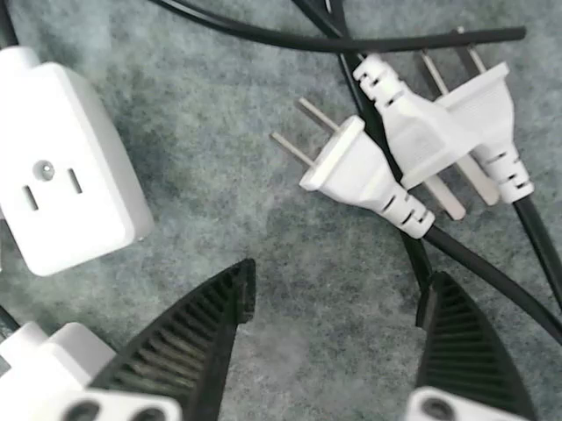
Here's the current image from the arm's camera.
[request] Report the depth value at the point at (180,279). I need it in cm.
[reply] 12 cm
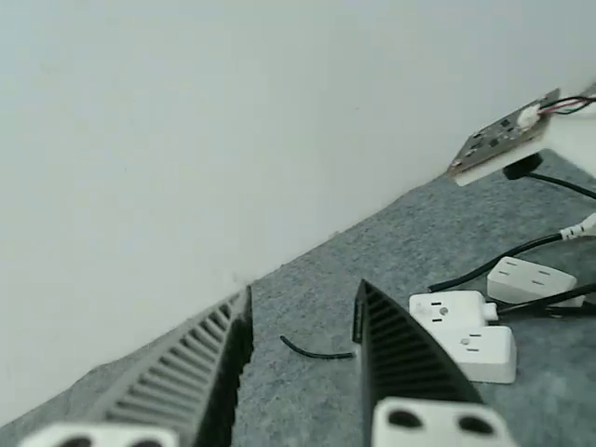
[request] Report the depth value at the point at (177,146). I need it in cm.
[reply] 41 cm
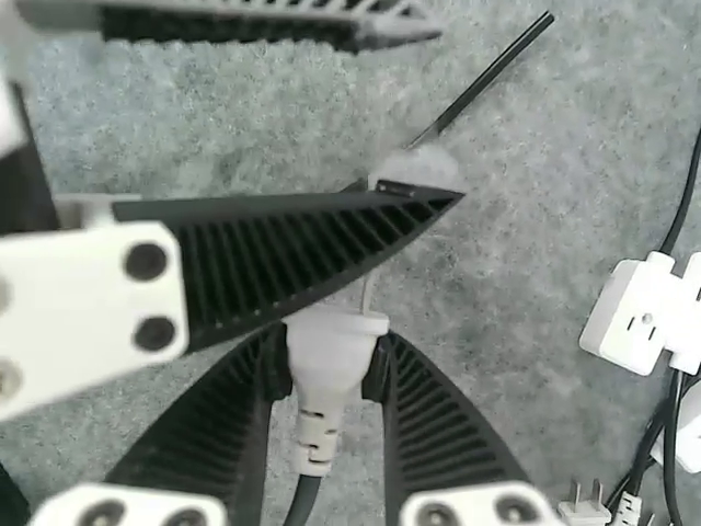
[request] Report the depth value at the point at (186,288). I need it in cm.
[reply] 8 cm
